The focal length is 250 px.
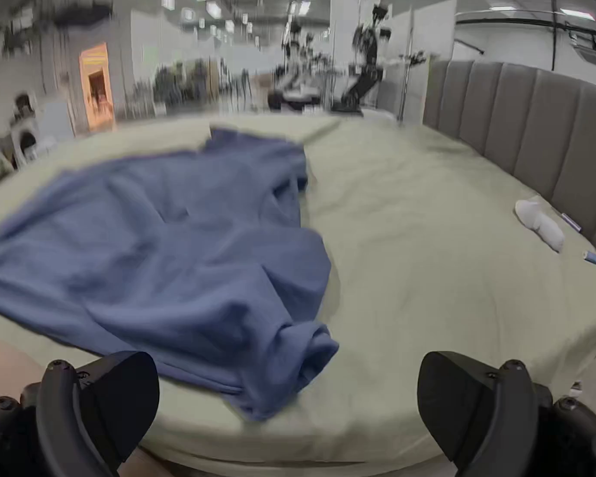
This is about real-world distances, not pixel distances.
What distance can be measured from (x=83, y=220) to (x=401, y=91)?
3.820 meters

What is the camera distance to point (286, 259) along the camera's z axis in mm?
209

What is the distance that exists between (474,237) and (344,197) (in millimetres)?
185

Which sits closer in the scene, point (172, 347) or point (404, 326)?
point (172, 347)

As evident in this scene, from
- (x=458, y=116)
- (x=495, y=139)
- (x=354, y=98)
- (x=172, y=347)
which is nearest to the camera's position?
(x=172, y=347)

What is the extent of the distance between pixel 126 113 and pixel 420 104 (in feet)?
23.264

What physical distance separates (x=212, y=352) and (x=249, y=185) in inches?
8.88

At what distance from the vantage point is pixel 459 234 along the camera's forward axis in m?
0.272

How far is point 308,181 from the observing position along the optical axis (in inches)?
14.55

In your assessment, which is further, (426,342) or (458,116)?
(458,116)

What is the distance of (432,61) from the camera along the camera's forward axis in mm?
851

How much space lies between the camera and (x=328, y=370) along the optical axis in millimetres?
142

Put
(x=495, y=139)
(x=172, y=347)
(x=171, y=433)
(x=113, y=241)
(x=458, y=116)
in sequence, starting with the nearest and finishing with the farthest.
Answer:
(x=171, y=433)
(x=172, y=347)
(x=113, y=241)
(x=495, y=139)
(x=458, y=116)

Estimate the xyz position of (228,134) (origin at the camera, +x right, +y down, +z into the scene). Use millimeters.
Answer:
(-146, -221, 479)

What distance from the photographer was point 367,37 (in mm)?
1866

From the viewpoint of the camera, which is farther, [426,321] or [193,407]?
[426,321]

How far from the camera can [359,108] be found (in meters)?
2.269

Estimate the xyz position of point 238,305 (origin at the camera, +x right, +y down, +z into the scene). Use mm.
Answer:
(-35, 40, 139)

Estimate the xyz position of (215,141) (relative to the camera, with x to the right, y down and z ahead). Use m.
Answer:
(-0.170, -0.202, 0.469)

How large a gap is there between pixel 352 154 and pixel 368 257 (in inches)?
13.08

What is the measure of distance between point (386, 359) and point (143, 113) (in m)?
7.246

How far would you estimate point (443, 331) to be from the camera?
0.535ft

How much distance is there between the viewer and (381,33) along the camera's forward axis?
67.39 inches
